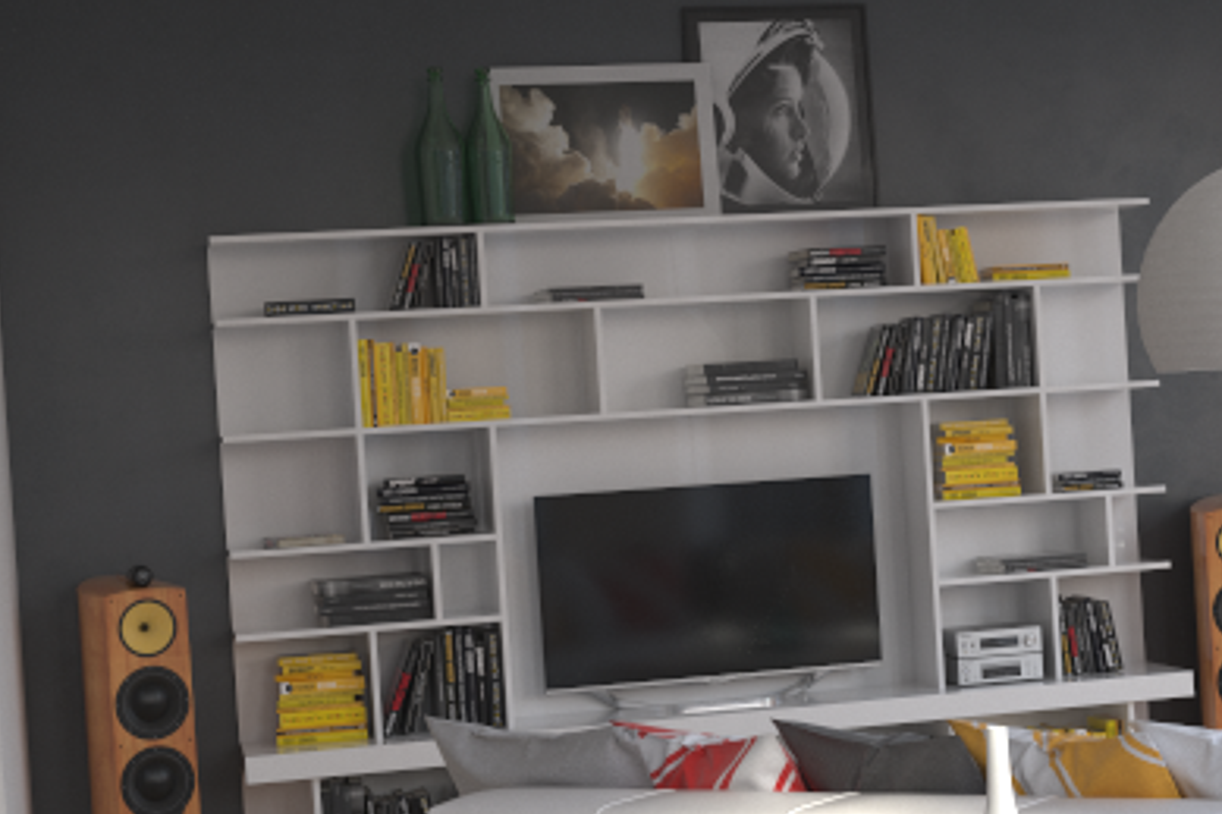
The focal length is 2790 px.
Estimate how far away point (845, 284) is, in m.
9.030
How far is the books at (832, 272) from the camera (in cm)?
906.7
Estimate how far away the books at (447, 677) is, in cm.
870.0
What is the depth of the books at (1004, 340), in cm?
921.1
